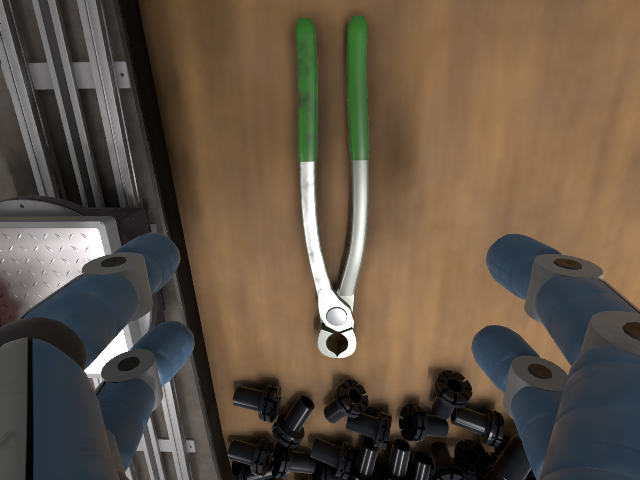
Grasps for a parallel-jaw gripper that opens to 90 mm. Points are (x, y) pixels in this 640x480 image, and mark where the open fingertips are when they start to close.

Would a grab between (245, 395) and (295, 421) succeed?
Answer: No

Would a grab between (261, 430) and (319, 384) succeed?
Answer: Yes

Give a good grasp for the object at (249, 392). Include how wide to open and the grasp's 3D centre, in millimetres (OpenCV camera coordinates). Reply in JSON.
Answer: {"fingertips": [[225, 384], [313, 431]], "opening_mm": 78, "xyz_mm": [-37, 127, 270]}

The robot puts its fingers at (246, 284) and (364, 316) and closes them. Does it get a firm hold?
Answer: No

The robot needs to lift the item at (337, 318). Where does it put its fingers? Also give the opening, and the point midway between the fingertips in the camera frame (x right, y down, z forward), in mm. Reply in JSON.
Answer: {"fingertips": [[284, 209], [385, 209]], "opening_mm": 62, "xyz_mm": [9, -19, 218]}

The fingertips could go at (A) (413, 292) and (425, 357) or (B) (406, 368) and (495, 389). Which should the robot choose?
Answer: B

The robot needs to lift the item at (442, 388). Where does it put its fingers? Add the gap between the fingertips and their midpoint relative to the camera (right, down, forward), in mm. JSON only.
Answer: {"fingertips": [[441, 405], [455, 358]], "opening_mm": 42, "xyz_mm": [92, 102, 255]}

